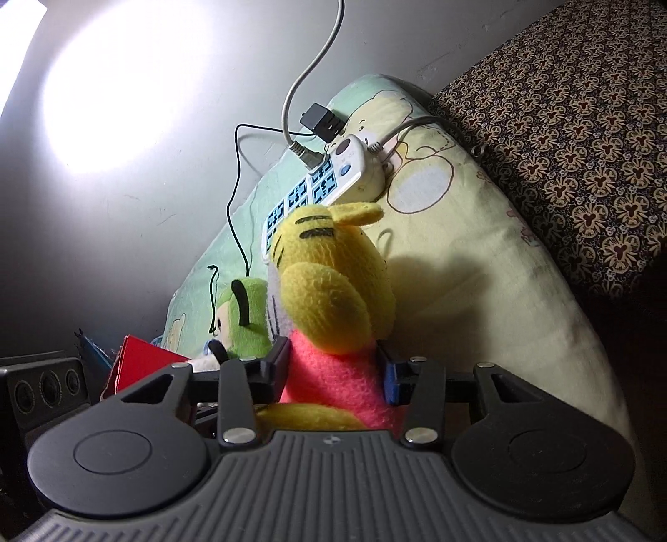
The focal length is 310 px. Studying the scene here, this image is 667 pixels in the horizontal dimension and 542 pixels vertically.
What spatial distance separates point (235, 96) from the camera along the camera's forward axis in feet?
1.560

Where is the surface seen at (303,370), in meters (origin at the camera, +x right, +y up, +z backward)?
(-0.011, -0.037, -0.108)

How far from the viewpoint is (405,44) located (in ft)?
1.424

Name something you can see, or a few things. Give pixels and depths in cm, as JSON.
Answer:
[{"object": "cartoon pillow", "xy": [458, 259], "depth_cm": 19.3}]

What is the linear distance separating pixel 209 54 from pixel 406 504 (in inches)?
23.36

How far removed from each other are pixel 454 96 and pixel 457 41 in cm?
12.1

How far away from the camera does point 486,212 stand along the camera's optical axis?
0.191 meters

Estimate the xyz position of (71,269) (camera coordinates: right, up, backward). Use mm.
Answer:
(-778, -2, -679)

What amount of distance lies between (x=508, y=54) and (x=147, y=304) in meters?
1.099

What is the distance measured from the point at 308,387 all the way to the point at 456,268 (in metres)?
0.132

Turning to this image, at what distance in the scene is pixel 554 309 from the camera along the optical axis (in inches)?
5.25

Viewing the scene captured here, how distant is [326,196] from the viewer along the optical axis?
294mm

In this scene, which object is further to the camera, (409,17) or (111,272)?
(111,272)

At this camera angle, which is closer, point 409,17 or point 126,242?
point 409,17

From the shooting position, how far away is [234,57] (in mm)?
423

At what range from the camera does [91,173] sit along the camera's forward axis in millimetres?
509

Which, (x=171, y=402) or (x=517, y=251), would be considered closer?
(x=171, y=402)

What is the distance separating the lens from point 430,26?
16.03 inches
